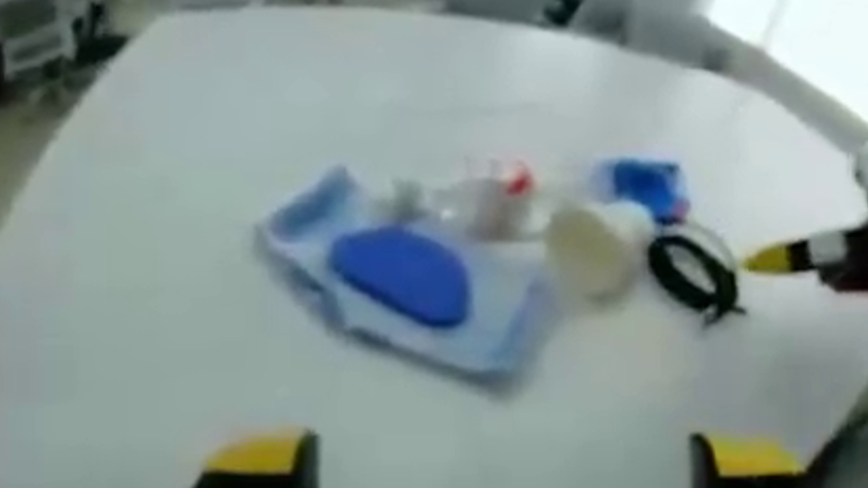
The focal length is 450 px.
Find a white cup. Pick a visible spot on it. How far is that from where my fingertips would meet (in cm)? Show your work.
Where the fingertips would meet: at (489, 426), depth ≈ 12.4 cm
White cup: at (594, 239), depth ≈ 33.9 cm
Ahead = object depth - fingertip depth = 33.9 - 12.4 = 21.5 cm
Right of the fingertips ≈ 7.7 cm
Down from the fingertips ≈ -6.2 cm
Distance = √(ahead² + right² + down²) = √(21.5² + 7.7² + (-6.2)²) = 23.7 cm
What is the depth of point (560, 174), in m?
0.504
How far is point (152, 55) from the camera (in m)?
0.517
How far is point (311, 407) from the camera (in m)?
0.224
